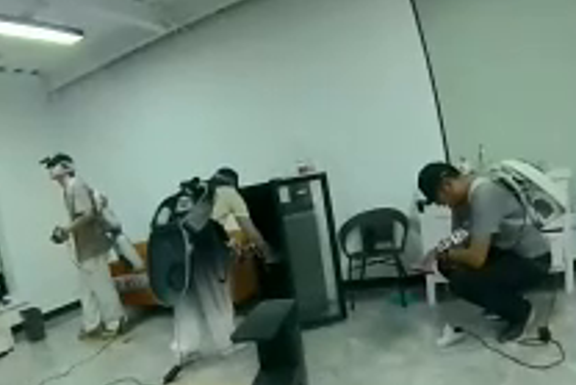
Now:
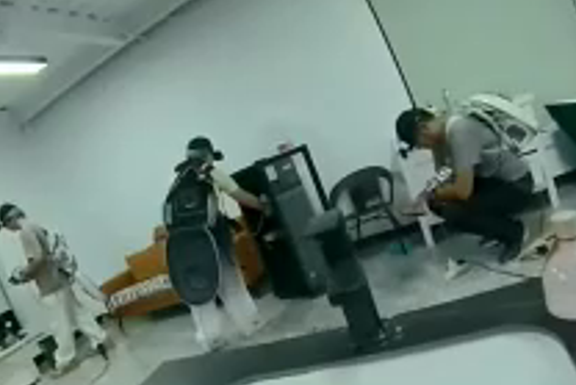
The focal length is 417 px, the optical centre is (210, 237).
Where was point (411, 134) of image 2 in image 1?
[432, 188]
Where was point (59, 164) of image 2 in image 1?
[81, 139]
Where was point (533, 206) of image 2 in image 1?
[545, 287]
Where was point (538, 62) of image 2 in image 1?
out of view
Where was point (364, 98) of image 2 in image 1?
[396, 137]
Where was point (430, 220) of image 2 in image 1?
[437, 278]
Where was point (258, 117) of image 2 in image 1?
[286, 134]
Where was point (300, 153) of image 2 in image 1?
[318, 180]
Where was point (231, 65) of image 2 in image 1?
[268, 75]
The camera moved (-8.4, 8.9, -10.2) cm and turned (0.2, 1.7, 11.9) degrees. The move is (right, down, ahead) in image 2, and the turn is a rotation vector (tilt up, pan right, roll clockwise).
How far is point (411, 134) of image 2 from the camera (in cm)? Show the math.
Match in image 1: (432, 188)
Lens distortion: too large to triangulate
Depth by eye ≈ 219.4 cm
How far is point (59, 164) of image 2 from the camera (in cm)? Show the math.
Match in image 1: (81, 139)
Lens distortion: small
Without the rotation = (81, 139) rotated by (-0.2, -1.7, -11.9) degrees = (50, 170)
Disparity in x = 50 - 59 = -9 px, too small to triangulate
Depth by eye ≈ 476.3 cm
